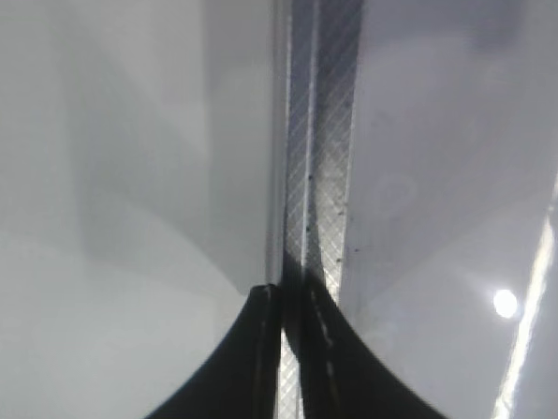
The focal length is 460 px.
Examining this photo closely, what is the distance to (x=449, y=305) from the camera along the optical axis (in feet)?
0.469

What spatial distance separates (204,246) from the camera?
131mm

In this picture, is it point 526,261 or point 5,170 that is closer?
point 5,170

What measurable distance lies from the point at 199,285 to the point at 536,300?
0.106 metres

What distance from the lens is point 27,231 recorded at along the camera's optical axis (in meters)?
0.121

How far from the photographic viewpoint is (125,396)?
148 millimetres

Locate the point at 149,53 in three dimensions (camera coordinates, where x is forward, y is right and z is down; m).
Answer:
(0.108, -0.030, -0.036)

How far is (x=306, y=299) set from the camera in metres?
0.107

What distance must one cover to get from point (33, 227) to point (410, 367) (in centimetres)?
12.0

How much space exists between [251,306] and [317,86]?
2.12 inches

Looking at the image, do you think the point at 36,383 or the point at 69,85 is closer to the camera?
the point at 69,85

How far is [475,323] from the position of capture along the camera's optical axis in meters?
0.148

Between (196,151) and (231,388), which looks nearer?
(231,388)

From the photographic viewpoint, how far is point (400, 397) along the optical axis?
0.072 metres

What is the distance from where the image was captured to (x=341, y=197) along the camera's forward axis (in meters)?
0.122

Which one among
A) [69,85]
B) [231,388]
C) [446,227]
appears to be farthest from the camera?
[446,227]

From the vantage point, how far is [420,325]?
0.144 metres

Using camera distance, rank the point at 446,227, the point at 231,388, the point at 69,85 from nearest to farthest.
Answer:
the point at 231,388
the point at 69,85
the point at 446,227

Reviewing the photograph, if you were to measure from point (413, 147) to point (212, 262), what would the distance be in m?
0.064

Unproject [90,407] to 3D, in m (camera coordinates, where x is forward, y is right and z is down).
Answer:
(0.147, -0.059, 0.062)

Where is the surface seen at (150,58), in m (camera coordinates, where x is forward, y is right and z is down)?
(0.108, -0.030, -0.035)

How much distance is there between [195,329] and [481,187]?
93mm

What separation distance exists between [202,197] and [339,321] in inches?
2.00
